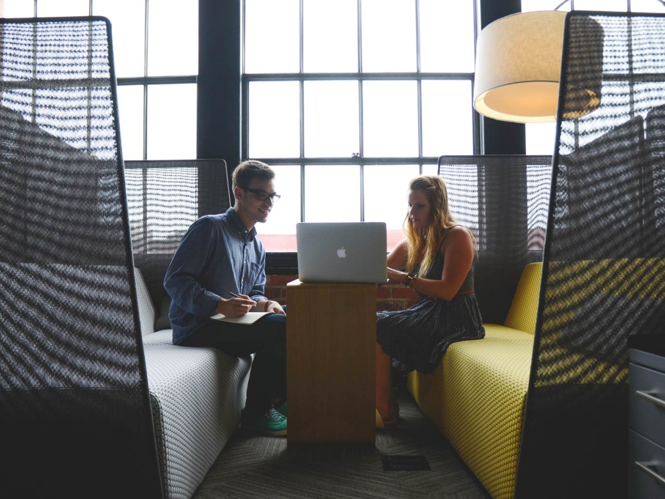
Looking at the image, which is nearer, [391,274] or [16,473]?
[16,473]

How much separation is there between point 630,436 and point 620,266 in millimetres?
394

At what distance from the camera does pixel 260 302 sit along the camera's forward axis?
2.33 m

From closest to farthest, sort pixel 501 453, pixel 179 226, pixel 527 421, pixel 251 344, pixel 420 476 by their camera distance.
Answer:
pixel 527 421 < pixel 501 453 < pixel 420 476 < pixel 251 344 < pixel 179 226

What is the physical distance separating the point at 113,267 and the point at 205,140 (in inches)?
83.2

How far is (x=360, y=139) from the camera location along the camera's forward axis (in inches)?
125

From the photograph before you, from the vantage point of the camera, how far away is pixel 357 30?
321 centimetres

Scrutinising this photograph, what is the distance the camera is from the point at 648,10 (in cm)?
310

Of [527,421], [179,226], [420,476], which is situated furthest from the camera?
[179,226]

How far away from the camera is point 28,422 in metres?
1.18

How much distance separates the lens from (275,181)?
91.0 inches

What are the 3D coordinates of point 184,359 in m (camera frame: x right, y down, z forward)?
(-0.52, 0.39, 1.72)

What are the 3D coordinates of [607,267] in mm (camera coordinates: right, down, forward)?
(613, 40, 1082)

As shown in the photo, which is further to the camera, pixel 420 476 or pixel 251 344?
pixel 251 344

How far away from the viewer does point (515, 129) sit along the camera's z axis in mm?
3093

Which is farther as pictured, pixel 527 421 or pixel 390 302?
pixel 390 302

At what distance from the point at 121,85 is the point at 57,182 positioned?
2.44 m

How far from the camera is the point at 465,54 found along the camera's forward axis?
126 inches

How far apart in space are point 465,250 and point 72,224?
5.25ft

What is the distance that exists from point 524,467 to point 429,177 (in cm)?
149

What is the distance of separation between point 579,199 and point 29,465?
1417 millimetres

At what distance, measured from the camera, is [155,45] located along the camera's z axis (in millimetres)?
3243

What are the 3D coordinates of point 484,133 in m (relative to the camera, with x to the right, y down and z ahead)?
(0.97, -0.74, 3.11)
